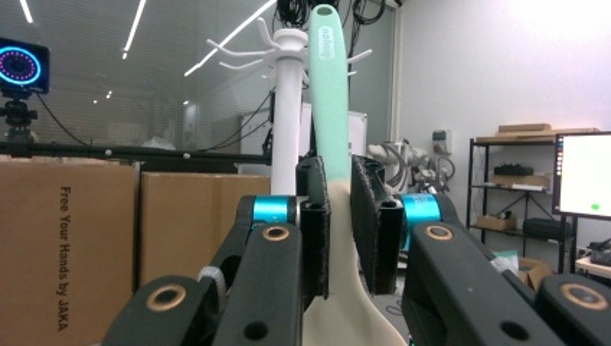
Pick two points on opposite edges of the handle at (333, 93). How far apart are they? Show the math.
Physical span ≈ 1.6 cm
Edges: (310, 94), (348, 93)
Span in the image = √((348 − 310)² + (94 − 93)²) = 38 px
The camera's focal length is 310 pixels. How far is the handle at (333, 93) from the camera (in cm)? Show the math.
Depth = focal length × physical span ÷ span in the image = 310 × 1.6 ÷ 38 = 13.1 cm
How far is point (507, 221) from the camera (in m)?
2.803
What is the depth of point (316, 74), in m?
0.143
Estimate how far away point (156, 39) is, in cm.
265.0
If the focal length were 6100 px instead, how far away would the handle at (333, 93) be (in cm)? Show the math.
Depth = focal length × physical span ÷ span in the image = 6100 × 1.6 ÷ 38 = 256.8 cm
